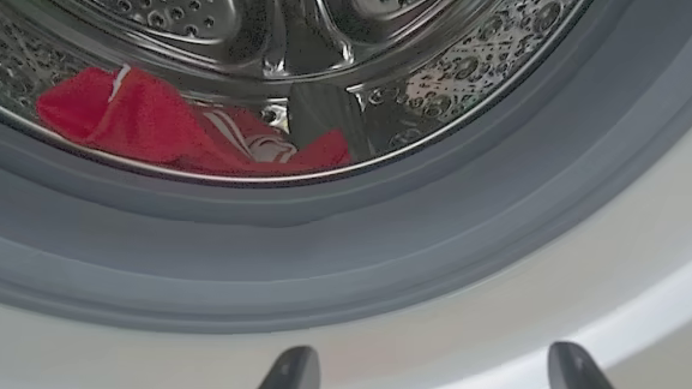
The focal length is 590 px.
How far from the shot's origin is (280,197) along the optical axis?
23.0 cm

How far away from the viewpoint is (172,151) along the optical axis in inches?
9.64

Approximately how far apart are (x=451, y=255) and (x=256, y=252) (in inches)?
2.73

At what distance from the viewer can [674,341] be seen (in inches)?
9.23

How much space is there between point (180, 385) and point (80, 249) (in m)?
0.072

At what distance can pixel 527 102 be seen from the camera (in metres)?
0.203

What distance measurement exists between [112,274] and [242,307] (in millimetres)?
43

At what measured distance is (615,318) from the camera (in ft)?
0.770

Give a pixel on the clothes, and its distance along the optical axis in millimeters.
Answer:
[161,124], 243 millimeters

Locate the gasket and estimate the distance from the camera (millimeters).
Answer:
(18,246), 183 millimeters

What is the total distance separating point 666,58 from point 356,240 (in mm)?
115

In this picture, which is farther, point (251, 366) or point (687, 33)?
point (251, 366)

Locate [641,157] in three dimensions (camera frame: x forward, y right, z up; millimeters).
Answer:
(181, 96, 12)

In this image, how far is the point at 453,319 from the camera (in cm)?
22.9

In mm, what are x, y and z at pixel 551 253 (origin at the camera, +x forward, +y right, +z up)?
(211, 77, -22)

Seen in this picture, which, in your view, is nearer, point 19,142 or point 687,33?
point 687,33

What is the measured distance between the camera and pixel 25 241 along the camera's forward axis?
0.608ft

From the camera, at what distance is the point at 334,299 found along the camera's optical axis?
0.686 feet
